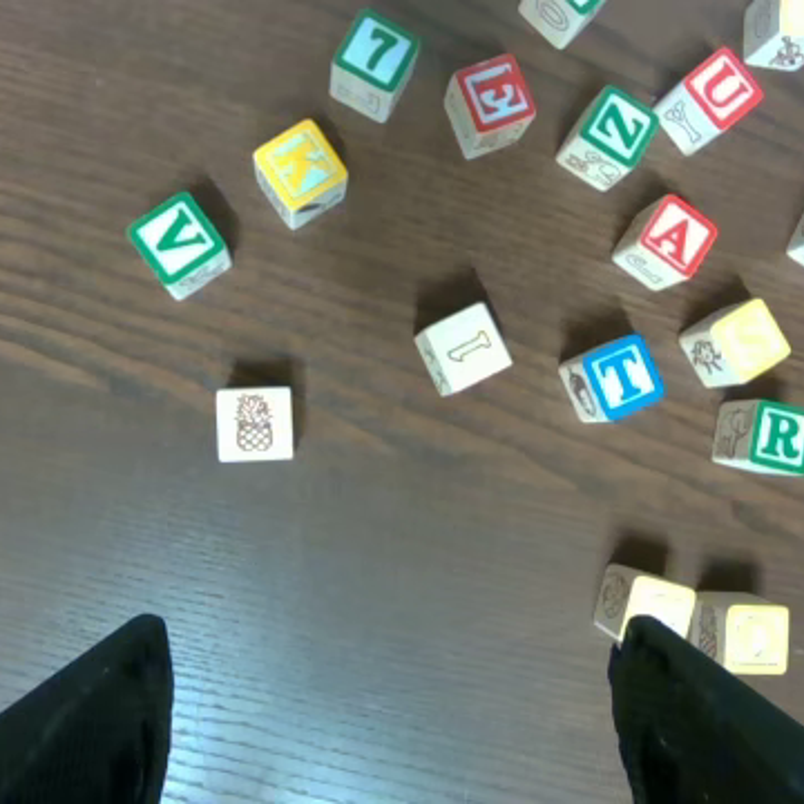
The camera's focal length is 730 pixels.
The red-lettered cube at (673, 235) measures 35 mm across.
